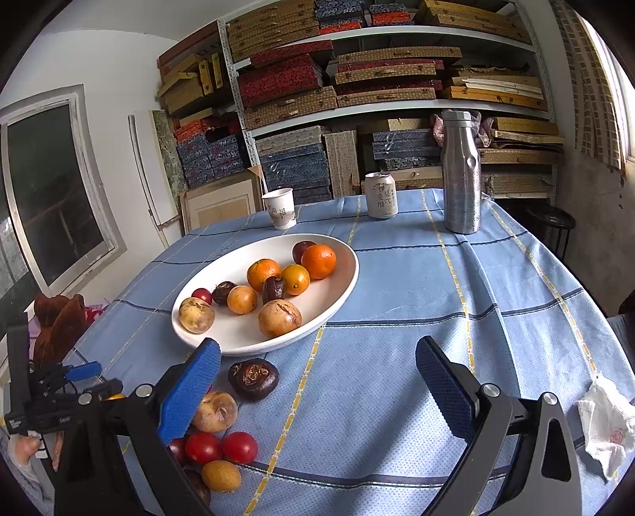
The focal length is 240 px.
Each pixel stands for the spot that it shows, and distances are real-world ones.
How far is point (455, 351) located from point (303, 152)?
1333 mm

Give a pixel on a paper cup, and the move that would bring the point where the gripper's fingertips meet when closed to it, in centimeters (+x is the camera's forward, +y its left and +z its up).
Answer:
(280, 208), offset (39.7, 8.7, 17.5)

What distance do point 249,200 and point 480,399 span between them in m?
1.449

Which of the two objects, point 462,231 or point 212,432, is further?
point 462,231

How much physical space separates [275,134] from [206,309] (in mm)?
1324

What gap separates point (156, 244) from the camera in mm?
1340

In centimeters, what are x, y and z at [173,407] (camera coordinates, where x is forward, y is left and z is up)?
(6.4, 5.0, -4.7)

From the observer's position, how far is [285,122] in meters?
1.172

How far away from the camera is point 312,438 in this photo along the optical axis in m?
0.156

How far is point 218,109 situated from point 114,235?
46.71 inches

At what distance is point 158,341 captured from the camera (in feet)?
0.955

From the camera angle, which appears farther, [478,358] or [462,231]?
[462,231]

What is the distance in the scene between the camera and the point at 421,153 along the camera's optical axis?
112.4cm

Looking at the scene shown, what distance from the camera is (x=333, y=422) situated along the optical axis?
0.166 metres

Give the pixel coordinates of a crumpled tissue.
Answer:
[604, 425]

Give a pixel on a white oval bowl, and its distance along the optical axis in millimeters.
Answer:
(253, 349), 202 millimeters

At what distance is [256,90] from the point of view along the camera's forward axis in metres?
1.004

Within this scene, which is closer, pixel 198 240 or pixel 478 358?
pixel 478 358

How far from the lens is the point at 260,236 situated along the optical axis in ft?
1.804

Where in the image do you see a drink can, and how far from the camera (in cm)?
[381, 195], 45.7 cm

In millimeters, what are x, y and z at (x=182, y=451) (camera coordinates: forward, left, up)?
(132, 109, -144)

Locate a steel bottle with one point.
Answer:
(460, 170)
